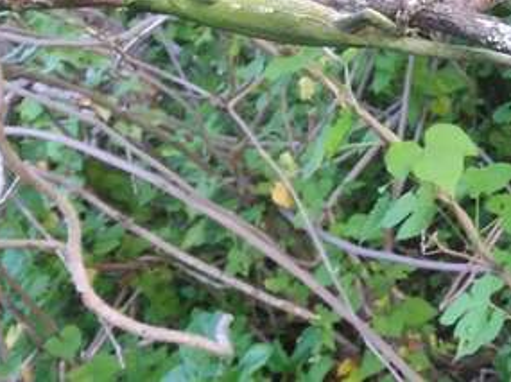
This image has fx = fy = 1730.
Prompt: How long is the green leaf seen at 476,316 from one end to the other? Round it.
Response: about 5 centimeters

Prompt: Width of the green leaf seen at 476,316 please. Round it.
Response: about 3 centimeters

Prompt: So which is further, the dry brown stick seen at 76,228 or the lizard seen at 395,36?
Response: the dry brown stick

